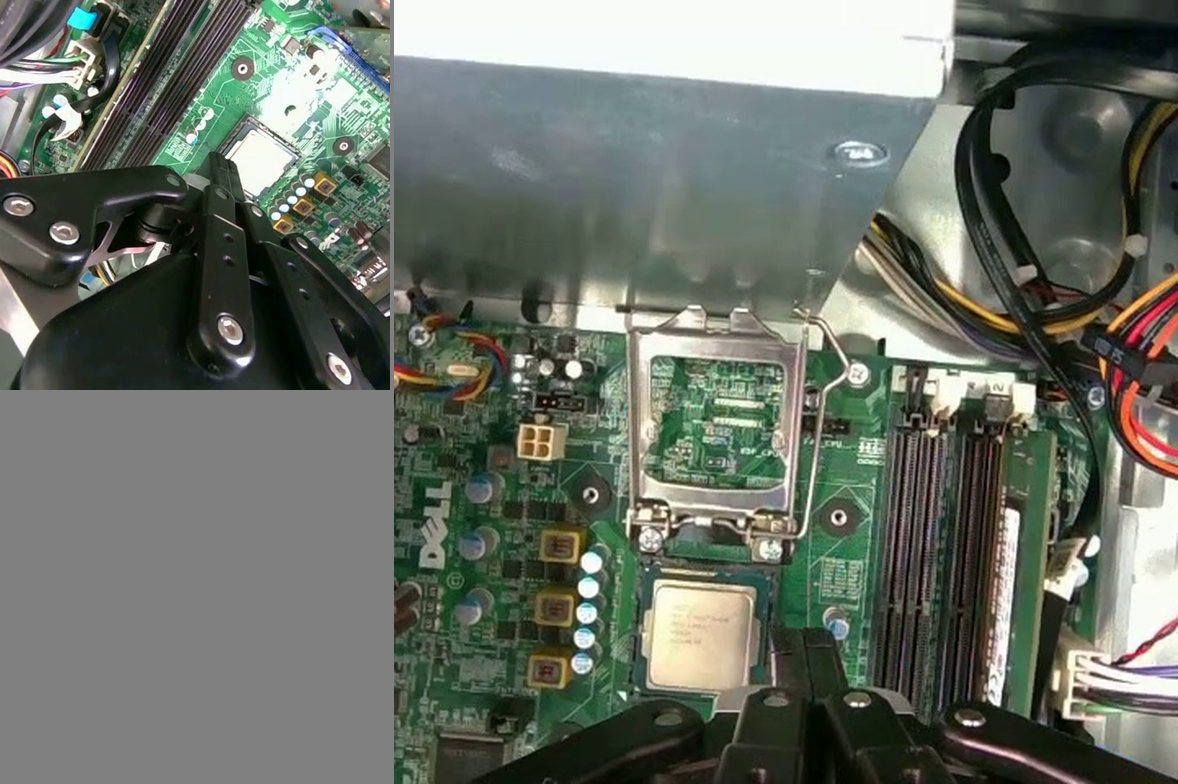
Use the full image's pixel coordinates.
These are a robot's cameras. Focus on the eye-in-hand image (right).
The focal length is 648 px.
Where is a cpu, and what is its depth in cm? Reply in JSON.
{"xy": [704, 634], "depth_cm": 19.0}
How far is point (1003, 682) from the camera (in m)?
0.170
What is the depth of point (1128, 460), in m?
0.205
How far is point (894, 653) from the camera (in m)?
0.192
